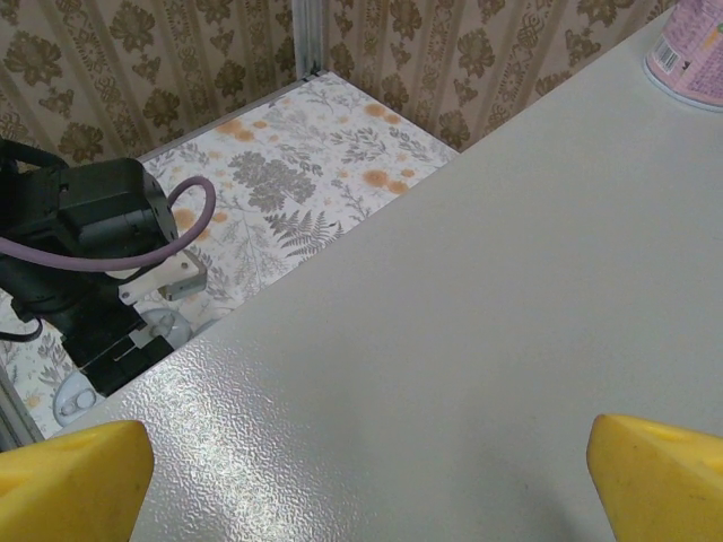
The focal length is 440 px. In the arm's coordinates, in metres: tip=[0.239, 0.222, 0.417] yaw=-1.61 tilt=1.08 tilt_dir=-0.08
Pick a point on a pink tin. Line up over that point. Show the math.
Pink tin: at (689, 46)
Where the gripper would land: (357, 489)
Error right in the image ≈ 0.195 m
Error up in the image ≈ 0.229 m
Image right, in the arm's axes = (cos(yaw), sin(yaw)) = (cos(-1.61), sin(-1.61)) = (-0.039, -0.999)
Image up, in the arm's axes = (-sin(yaw), cos(yaw)) = (0.999, -0.039)
Move = error right × image right + error up × image up = 0.195 × (-0.039, -0.999) + 0.229 × (0.999, -0.039) = (0.221, -0.204) m
New position = tip + move = (0.239, 0.222) + (0.221, -0.204) = (0.460, 0.018) m
Length of the move = √(0.221² + (-0.204)²) = 0.301 m
Lined up to begin with (within 0.02 m)? 0.301 ≥ 0.02, so no
